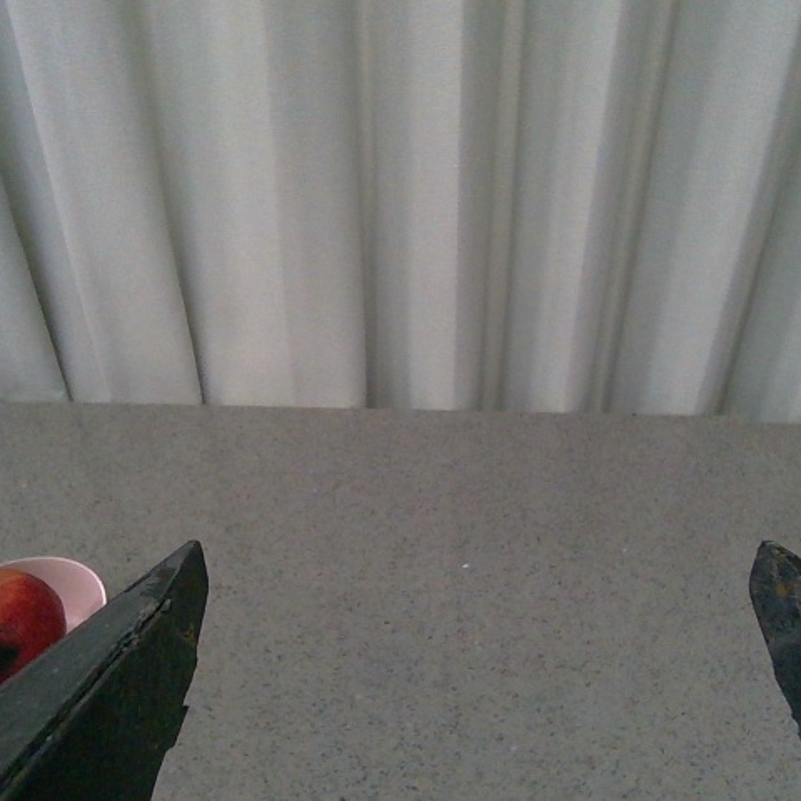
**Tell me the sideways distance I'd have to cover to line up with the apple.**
223 millimetres to the left

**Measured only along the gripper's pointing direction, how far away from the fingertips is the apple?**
173 millimetres

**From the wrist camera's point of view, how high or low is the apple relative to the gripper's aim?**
195 millimetres down

